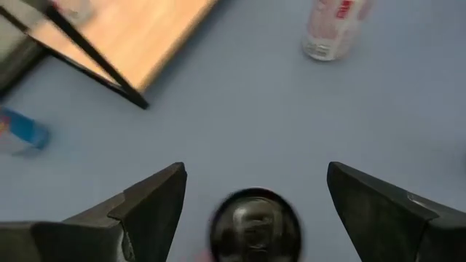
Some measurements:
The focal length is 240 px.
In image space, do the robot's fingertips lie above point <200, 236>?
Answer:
Yes
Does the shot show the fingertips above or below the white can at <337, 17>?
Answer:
Below
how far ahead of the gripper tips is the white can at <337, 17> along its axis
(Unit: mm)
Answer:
Around 215 mm
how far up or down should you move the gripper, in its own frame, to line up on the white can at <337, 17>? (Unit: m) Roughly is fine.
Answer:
Up: 0.09 m
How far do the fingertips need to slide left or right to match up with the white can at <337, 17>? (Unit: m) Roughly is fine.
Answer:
Right: 0.11 m
